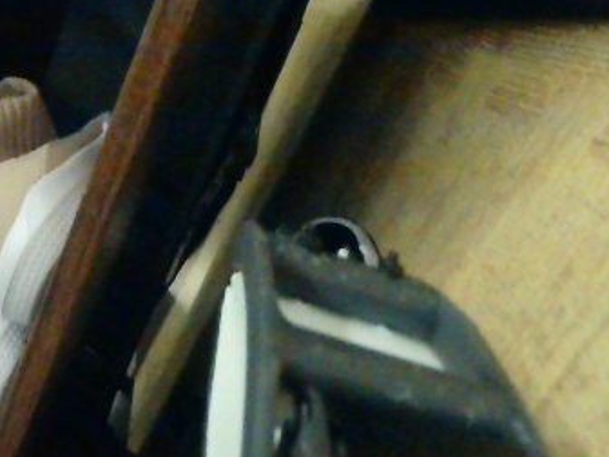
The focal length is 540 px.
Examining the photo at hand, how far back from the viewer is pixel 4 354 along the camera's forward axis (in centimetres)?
17.7

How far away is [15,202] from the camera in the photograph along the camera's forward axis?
0.17 m

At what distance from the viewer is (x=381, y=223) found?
0.25 metres

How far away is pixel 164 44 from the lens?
0.12 m

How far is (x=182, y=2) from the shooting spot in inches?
4.62

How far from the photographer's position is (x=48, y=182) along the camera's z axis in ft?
0.55

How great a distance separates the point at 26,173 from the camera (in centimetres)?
16.9
